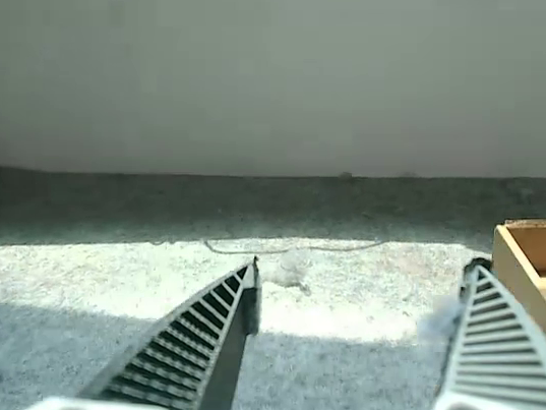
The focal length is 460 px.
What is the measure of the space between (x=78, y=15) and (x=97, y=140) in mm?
130

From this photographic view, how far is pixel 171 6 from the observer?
0.423m

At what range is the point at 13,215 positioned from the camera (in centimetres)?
45.8

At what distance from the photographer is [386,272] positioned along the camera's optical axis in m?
0.336

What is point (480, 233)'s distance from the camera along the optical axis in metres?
0.369

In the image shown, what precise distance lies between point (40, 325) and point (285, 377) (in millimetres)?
176

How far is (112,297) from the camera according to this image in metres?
0.335

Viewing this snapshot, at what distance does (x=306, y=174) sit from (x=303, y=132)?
4.6 cm

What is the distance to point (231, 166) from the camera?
0.495m

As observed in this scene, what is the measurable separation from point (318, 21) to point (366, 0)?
0.043 meters

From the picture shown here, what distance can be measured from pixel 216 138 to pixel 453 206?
0.796ft

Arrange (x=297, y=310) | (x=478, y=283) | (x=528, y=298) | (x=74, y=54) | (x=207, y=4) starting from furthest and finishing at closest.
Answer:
(x=74, y=54) → (x=207, y=4) → (x=297, y=310) → (x=528, y=298) → (x=478, y=283)

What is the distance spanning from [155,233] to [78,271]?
0.070 metres

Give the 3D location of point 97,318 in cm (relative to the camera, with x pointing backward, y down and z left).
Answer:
(-31.7, 7.8, 12.1)

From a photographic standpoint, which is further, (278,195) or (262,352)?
(278,195)

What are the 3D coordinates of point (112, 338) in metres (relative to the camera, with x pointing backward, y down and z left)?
(-0.299, 0.087, 0.104)

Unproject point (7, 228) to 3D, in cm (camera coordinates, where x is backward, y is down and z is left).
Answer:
(-43.5, 2.2, 25.1)

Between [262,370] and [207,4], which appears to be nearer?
[262,370]

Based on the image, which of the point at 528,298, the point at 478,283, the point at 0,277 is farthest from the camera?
the point at 0,277

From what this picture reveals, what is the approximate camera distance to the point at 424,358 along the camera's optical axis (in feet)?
0.869

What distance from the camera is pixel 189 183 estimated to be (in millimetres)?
489

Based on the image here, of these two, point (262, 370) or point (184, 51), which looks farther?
point (184, 51)

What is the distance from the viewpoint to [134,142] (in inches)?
19.82
